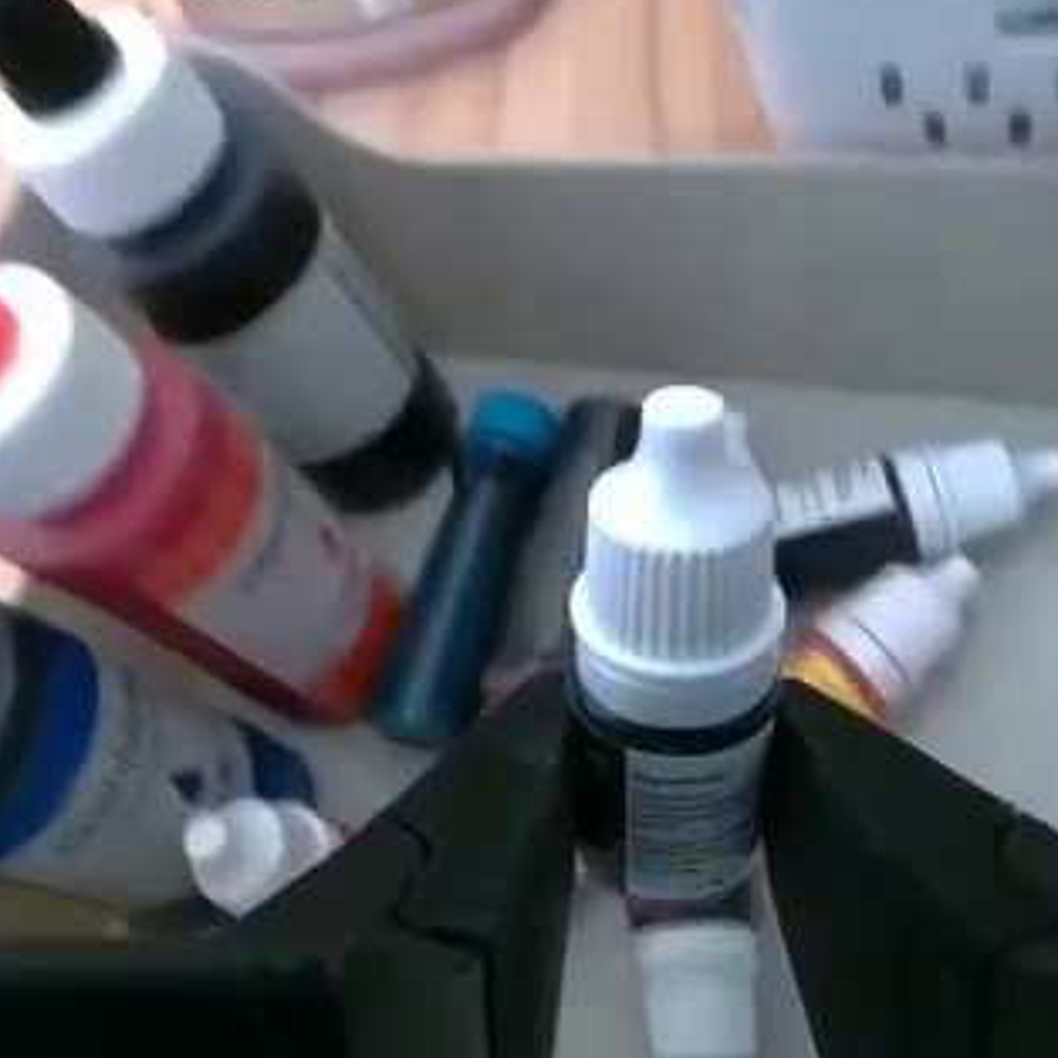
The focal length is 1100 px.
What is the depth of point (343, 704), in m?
0.192
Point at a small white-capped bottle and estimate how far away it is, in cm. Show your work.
Position in the image: (904, 505)
Edge pixels: (903, 450), (933, 557)
Apparent size = √((933 − 903)² + (557 − 450)²) = 111 px
Physical size ≈ 1.8 cm
Distance from the camera = focal length × physical size ÷ apparent size = 1100 × 1.8 ÷ 111 = 17.8 cm
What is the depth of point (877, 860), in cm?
7.3
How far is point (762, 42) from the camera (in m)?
0.147
